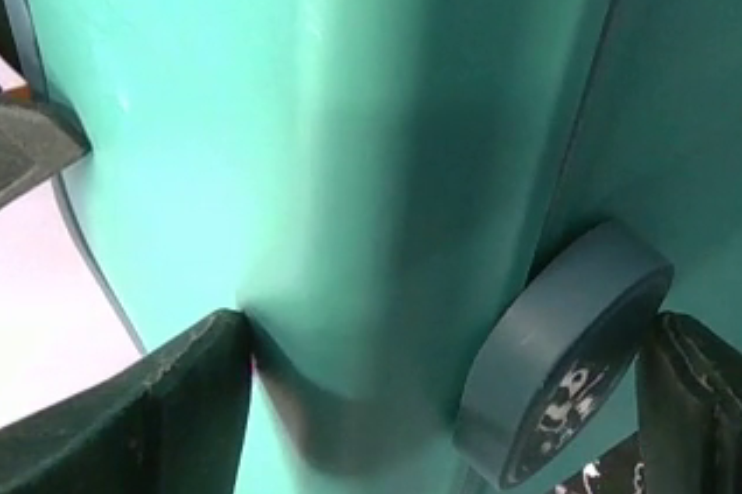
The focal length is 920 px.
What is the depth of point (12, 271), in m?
0.74
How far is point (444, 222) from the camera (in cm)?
10.5
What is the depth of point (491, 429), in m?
0.13
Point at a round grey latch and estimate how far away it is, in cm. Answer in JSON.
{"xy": [561, 348], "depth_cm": 11.9}
